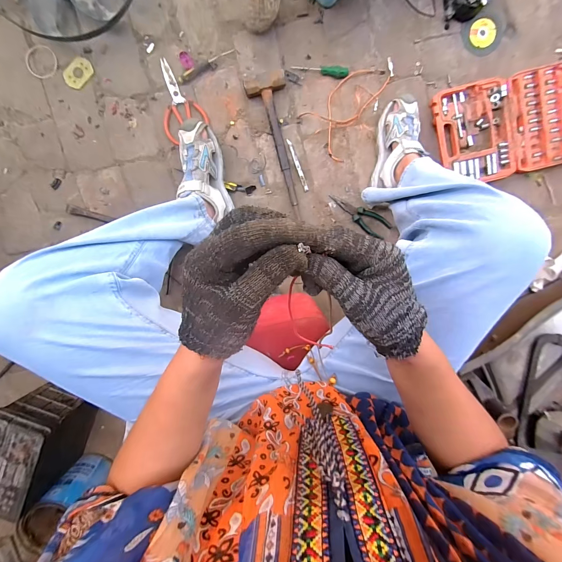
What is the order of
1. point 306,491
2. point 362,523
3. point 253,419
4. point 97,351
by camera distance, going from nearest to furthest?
point 362,523 → point 306,491 → point 97,351 → point 253,419

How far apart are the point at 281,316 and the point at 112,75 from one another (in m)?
0.70

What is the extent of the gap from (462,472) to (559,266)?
2.534 feet

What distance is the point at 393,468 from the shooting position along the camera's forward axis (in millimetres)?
255

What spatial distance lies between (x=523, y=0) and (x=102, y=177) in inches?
45.65

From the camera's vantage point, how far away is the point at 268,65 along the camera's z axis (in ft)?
2.25

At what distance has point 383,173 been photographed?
26.77 inches

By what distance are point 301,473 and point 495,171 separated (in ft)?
2.79

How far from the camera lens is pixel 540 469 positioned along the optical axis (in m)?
0.26

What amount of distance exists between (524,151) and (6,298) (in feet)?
3.56

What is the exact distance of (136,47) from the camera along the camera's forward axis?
654mm

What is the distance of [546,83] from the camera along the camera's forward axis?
694 millimetres

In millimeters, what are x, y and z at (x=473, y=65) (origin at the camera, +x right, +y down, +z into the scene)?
(494, -551, 696)

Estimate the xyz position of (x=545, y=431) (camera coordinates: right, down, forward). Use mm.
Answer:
(750, 426, 771)

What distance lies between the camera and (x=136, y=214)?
1.602 ft

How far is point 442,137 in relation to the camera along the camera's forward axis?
69.9 cm

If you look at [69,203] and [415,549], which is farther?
[69,203]

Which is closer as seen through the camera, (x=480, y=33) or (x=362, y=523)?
(x=362, y=523)

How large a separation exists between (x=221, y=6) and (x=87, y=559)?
976 mm

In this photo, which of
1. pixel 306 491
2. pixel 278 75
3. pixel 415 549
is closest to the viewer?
pixel 415 549

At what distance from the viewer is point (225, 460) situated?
31.5cm

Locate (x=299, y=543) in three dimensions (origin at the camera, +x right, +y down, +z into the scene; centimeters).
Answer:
(1.3, 18.7, 19.3)

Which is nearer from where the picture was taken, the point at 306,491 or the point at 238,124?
the point at 306,491
